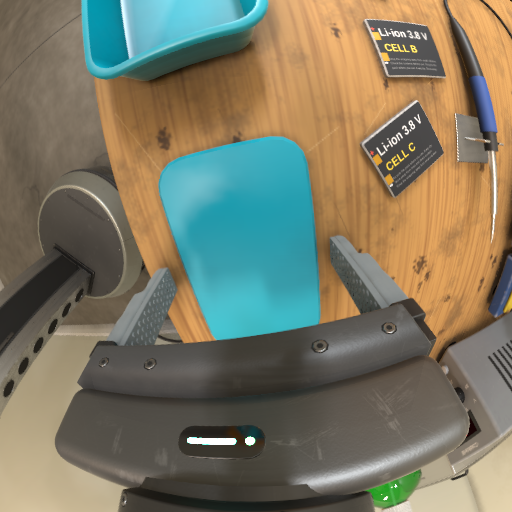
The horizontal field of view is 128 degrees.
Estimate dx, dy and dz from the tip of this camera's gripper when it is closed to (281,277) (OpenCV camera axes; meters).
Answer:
(0.023, 0.009, 0.006)

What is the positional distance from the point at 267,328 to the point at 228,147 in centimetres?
13.7

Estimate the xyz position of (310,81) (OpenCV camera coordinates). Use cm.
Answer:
(3.2, -10.3, 10.5)

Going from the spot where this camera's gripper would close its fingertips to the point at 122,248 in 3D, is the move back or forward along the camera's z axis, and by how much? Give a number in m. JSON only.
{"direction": "forward", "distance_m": 0.537}

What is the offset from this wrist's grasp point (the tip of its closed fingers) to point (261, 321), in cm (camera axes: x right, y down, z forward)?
(0.9, 4.6, 2.4)

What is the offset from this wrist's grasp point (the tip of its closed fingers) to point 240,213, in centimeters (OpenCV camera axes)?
(-0.5, -3.2, -1.5)

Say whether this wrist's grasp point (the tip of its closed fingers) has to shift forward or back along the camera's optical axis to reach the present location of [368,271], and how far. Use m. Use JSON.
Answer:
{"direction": "back", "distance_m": 0.052}

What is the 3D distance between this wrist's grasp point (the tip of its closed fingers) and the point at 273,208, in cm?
4.2

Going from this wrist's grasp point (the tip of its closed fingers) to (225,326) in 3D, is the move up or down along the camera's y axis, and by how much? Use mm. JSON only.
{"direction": "down", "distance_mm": 51}

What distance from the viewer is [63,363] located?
0.903m

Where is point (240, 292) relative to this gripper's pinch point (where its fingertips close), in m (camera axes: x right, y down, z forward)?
(-0.006, 0.020, 0.011)

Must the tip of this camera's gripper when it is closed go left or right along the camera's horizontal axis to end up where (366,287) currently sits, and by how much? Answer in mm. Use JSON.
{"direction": "right", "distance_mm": 54}

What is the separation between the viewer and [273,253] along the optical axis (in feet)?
0.491

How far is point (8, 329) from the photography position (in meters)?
0.344

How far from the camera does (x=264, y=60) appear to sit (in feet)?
0.324

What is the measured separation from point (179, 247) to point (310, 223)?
87 millimetres

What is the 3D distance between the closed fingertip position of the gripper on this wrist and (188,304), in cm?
6.3

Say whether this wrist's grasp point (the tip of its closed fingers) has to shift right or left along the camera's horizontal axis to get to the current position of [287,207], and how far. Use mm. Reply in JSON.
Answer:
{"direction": "right", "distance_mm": 24}

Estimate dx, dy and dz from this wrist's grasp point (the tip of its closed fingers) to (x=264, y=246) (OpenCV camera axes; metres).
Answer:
(0.010, -0.012, -0.005)

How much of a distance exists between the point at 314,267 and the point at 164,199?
10.9cm
